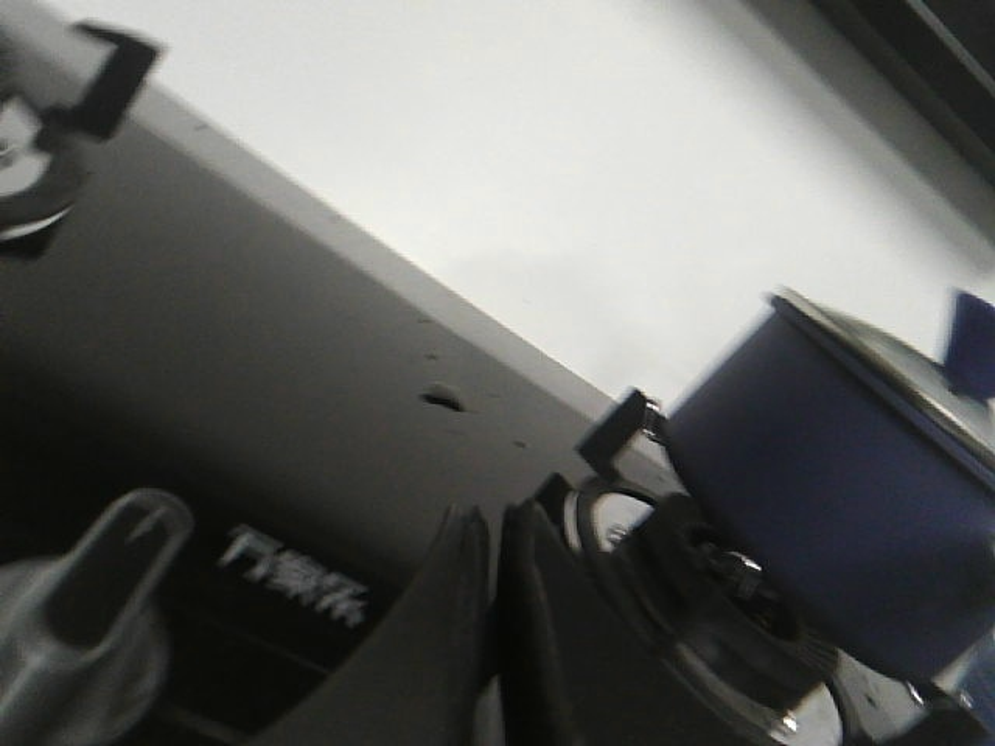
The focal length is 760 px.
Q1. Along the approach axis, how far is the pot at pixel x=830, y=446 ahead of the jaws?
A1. 16.0 centimetres

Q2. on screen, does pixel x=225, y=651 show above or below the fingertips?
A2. Below

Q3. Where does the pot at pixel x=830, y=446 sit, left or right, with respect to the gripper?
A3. Right

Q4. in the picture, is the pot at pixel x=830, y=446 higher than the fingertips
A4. Yes

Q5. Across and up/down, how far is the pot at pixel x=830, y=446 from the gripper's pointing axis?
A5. 12.8 centimetres to the right; 6.8 centimetres down

